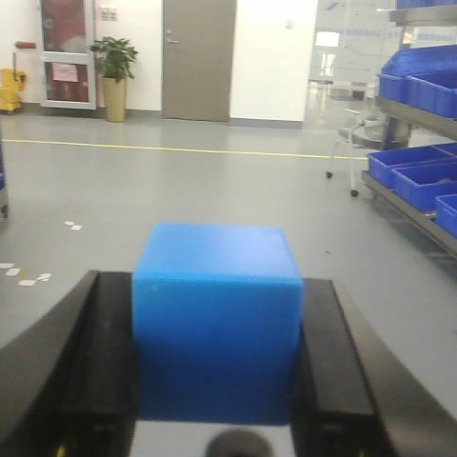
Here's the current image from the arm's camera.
Operator: How far away does the blue block at pixel (217,294) sit from the point where this was shot?
Robot: 0.09 metres
Operator: narrower than 0.05 metres, the blue block at pixel (217,294)?
Robot: yes
